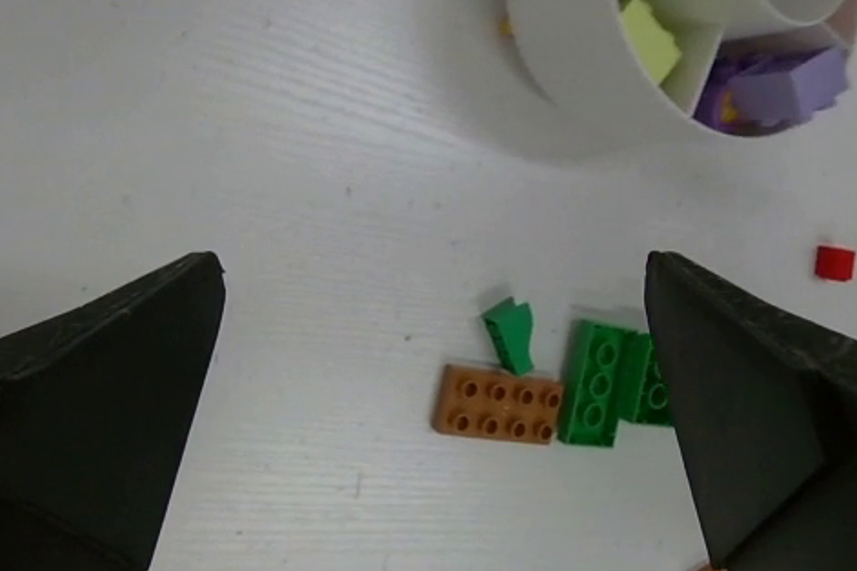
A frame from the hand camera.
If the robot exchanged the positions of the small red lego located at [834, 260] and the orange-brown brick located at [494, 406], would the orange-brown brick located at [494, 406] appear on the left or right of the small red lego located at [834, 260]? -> Right.
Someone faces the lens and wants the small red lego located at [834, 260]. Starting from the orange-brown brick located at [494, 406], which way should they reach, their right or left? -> Left.
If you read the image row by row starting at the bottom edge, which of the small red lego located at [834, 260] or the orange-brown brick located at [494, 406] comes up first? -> The orange-brown brick.
